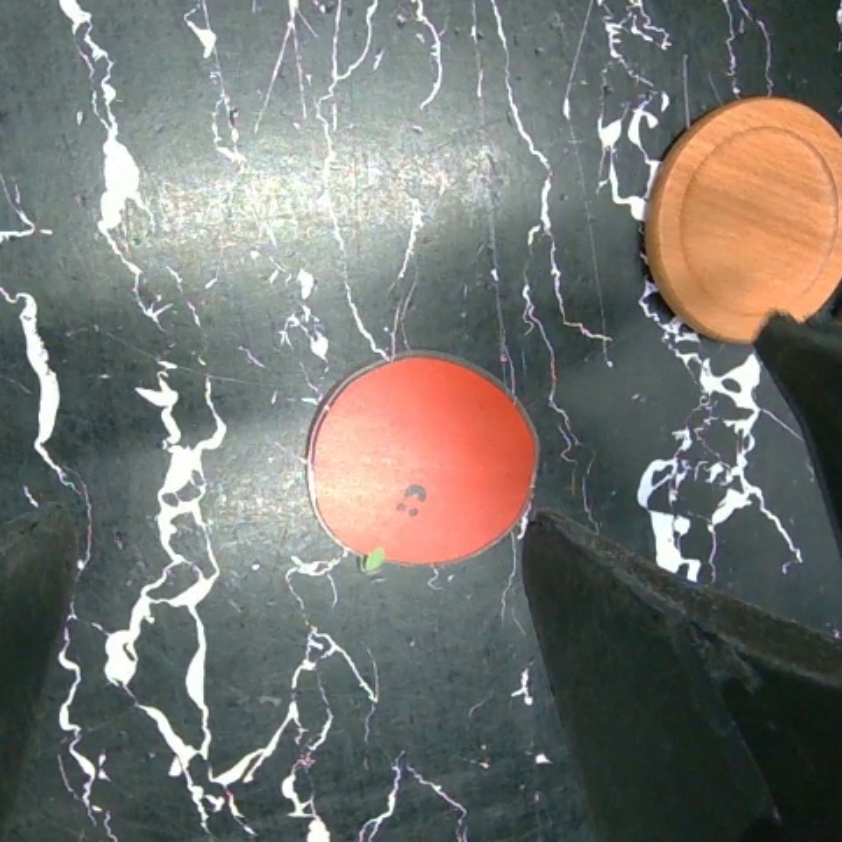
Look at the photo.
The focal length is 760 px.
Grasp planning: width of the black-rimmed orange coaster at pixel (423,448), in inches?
About 3.4 inches.

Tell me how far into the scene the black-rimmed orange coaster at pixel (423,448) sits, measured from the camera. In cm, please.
About 27.7 centimetres.

